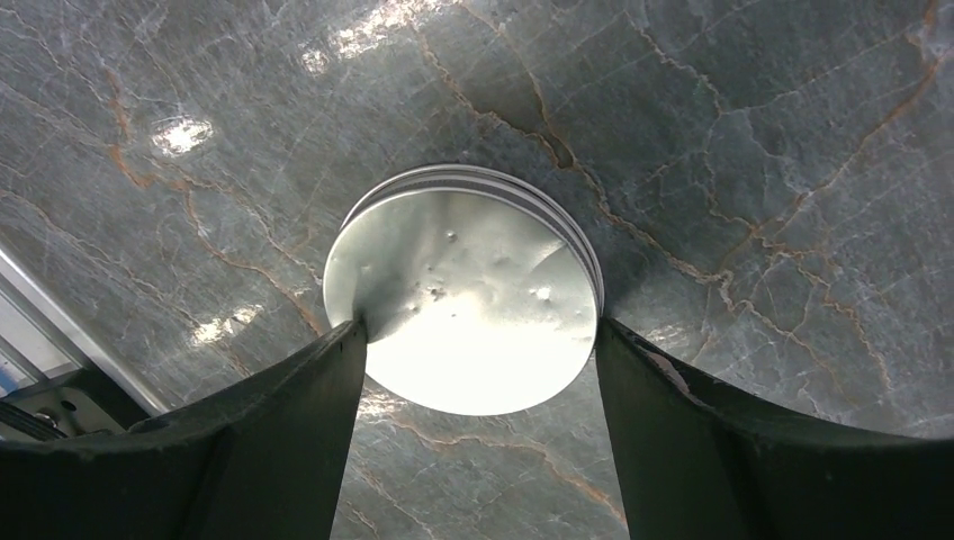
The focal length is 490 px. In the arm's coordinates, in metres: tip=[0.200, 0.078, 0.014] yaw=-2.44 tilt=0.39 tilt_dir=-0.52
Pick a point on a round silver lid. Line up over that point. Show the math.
Round silver lid: at (461, 267)
Where the gripper would land: (478, 332)
Error right in the image: about -0.004 m
Error up in the image: about 0.025 m
Image right, in the arm's axes = (cos(yaw), sin(yaw)) = (cos(-2.44), sin(-2.44)) = (-0.764, -0.645)
Image up, in the arm's axes = (-sin(yaw), cos(yaw)) = (0.645, -0.764)
Move = error right * image right + error up * image up = -0.004 * (-0.764, -0.645) + 0.025 * (0.645, -0.764) = (0.019, -0.017) m
New position = tip + move = (0.200, 0.078) + (0.019, -0.017) = (0.219, 0.061) m
Length of the move = sqrt(0.019^2 + (-0.017)^2) = 0.025 m
Lined up already (within 0.02 m)? 0.025 >= 0.02, so no
